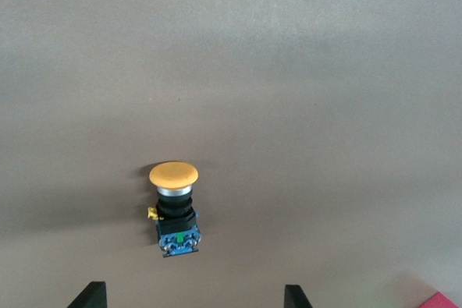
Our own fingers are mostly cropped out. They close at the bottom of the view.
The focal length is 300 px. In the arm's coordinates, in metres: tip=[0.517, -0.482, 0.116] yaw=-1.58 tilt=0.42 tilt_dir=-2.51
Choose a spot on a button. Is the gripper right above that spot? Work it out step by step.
Button: at (174, 207)
Going straight down, the gripper lands at: (171, 218)
Offset right in the image ≈ 0.002 m
Offset up in the image ≈ 0.010 m
Image right, in the arm's axes = (cos(yaw), sin(yaw)) = (cos(-1.58), sin(-1.58)) = (-0.009, -1.000)
Image up, in the arm's axes = (-sin(yaw), cos(yaw)) = (1.000, -0.009)
Move = offset right * image right + offset up * image up = 0.002 * (-0.009, -1.000) + 0.010 * (1.000, -0.009) = (0.010, -0.002) m
Goal = tip + move = (0.517, -0.482) + (0.010, -0.002) = (0.527, -0.484) m
Distance to move = sqrt(0.010^2 + (-0.002)^2) = 0.010 m
Lined up (within 0.02 m)? 0.010 < 0.02, so yes
